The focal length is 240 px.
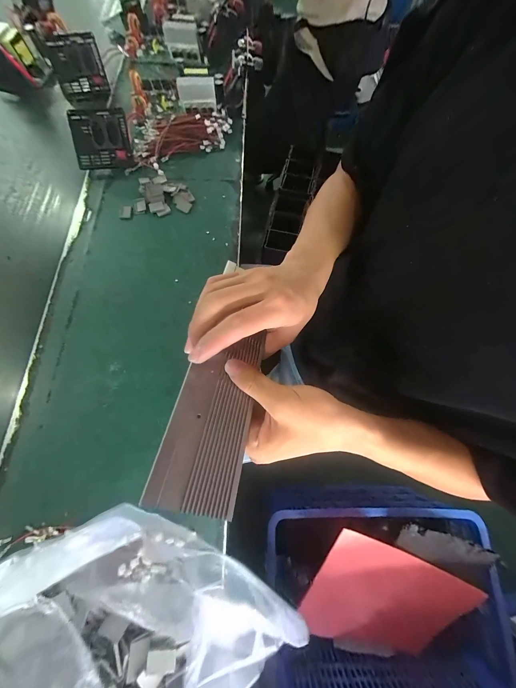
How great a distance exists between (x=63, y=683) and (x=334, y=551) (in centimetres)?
53.0

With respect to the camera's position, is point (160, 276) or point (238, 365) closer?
point (238, 365)

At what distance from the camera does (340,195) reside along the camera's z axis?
0.317 metres

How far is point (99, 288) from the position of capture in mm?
377

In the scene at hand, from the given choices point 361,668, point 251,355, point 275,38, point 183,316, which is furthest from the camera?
point 275,38

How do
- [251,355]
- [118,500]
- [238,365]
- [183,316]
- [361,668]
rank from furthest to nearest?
1. [361,668]
2. [183,316]
3. [118,500]
4. [251,355]
5. [238,365]

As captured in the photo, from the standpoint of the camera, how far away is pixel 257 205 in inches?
55.11

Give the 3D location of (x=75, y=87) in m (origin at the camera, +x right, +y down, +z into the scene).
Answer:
(-0.375, -0.528, 0.499)

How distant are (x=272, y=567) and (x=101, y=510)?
62.5cm

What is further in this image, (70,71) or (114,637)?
(70,71)

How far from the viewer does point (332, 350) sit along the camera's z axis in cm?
43.2

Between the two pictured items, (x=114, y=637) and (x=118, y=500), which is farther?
(x=118, y=500)

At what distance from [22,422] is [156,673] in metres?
0.305

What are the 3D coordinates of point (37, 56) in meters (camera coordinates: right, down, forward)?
(-0.467, -0.608, 0.513)

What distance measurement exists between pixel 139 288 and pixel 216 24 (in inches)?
22.88

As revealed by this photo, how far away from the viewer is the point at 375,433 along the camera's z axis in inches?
7.93

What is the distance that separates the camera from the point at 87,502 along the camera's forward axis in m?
0.288

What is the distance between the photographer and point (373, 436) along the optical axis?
0.200 metres

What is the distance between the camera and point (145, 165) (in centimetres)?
45.1

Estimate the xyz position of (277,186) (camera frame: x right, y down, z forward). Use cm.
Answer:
(10.5, -87.0, 134.0)

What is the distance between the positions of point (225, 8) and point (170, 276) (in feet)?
1.864

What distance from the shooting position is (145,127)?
1.547 ft

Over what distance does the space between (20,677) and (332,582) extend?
23.64 inches
